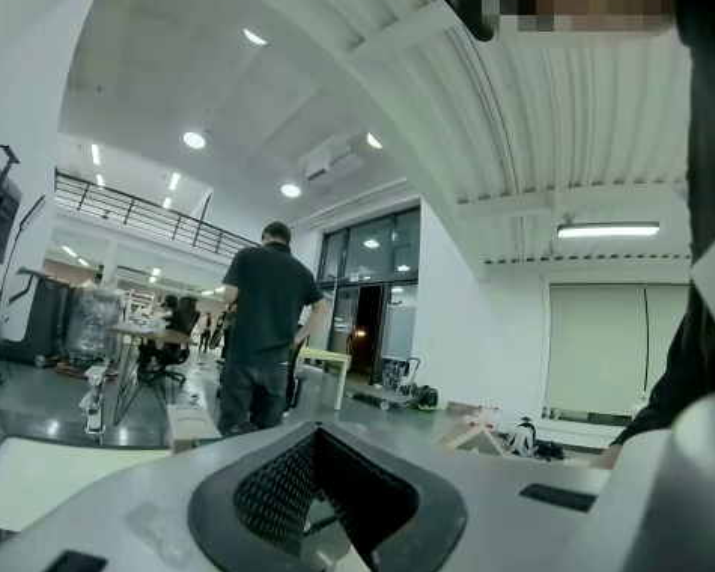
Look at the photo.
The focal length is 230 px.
Is the point at column 219, row 164 less than 1100 cm from the camera?
Options: Yes | No
Answer:
Yes
Of the point at column 166, row 179 and the point at column 298, row 383, which has the smaller depth?
Options: the point at column 166, row 179 | the point at column 298, row 383
Answer:
the point at column 298, row 383
Estimate the camera's range to the point at column 134, row 232.
Options: 340 cm | 701 cm | 1443 cm
Answer:
340 cm
How far off is the point at column 185, row 237 from whoever took this picture?
Options: 288 cm | 188 cm | 443 cm | 122 cm
Answer:
443 cm
How far away does the point at column 363, row 232 sit from the point where this was shot?
Options: 613 cm | 375 cm | 1003 cm
Answer:
613 cm
Compute the depth of the point at column 184, row 377 in camera coordinates.
Options: 224 cm | 127 cm
Answer:
224 cm
how far is it the point at column 219, row 164 to the point at column 134, row 232
Options: 534 cm | 275 cm
Answer:
275 cm
